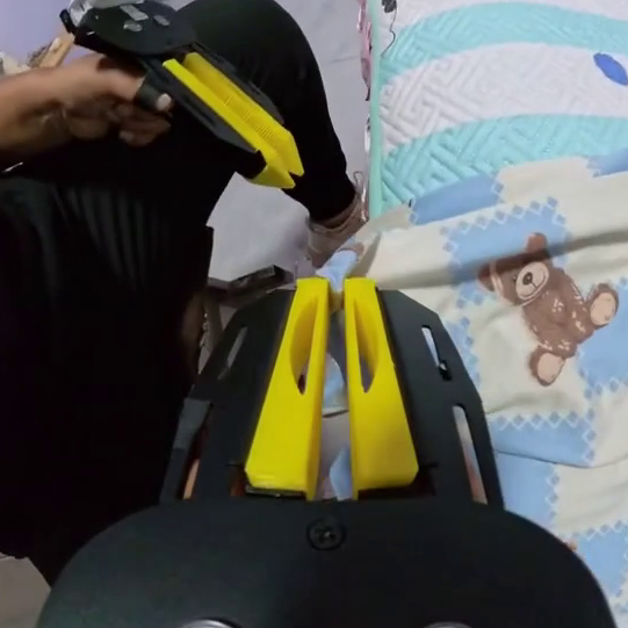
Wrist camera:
depth at the point at <403, 20>	165 mm
depth at the point at <466, 529>	46 mm
depth at the point at <618, 274>	108 mm
depth at the point at <177, 542>	46 mm
depth at the point at <541, 31>	122 mm
depth at the point at <349, 571>	43 mm
the point at <403, 20>–the point at <177, 542> distance	283 mm
